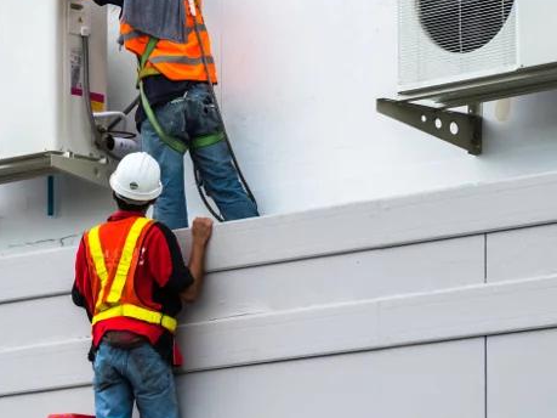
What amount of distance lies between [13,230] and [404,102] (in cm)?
265

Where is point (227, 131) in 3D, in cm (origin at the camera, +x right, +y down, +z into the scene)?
(-26, -39, 1265)

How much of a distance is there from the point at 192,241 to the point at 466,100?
4.60 feet

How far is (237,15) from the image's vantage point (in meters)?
12.7

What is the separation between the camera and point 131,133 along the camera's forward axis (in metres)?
13.0

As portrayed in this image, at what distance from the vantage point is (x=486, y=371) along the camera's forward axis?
34.5ft

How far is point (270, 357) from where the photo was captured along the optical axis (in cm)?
1113

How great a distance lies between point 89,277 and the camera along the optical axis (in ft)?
37.3

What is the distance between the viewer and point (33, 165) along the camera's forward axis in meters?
12.6

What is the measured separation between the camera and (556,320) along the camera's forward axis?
34.1 feet

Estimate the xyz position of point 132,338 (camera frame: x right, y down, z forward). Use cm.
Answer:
(-64, 57, 1110)

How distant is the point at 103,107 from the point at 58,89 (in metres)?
0.41

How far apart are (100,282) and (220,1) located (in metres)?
2.14

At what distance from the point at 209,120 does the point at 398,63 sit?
1.07m

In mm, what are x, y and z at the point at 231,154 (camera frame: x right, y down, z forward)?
(-230, -263, 12235)

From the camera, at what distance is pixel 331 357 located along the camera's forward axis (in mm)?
10970

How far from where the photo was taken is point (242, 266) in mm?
11327

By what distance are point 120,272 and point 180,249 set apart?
479 mm

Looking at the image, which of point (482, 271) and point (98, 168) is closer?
point (482, 271)
